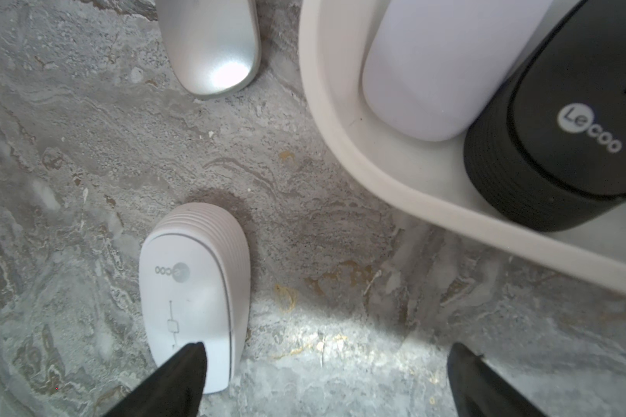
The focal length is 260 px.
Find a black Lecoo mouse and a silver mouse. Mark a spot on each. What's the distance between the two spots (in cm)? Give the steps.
Black Lecoo mouse: pixel (593, 120), depth: about 8.7 cm
Silver mouse: pixel (214, 40), depth: about 14.0 cm
Difference across the image: about 16.0 cm
Depth difference = 14.0 - 8.7 = 5.3 cm
Distance = sqrt(difference across the image^2 + depth difference^2) = sqrt(16.0^2 + 5.3^2) = 16.9 cm
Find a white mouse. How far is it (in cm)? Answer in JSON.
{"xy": [194, 293], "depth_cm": 13.2}
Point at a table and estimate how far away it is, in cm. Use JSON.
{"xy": [90, 140], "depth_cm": 18.6}
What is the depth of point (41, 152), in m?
0.198
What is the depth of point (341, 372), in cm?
14.1
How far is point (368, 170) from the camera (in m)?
0.075
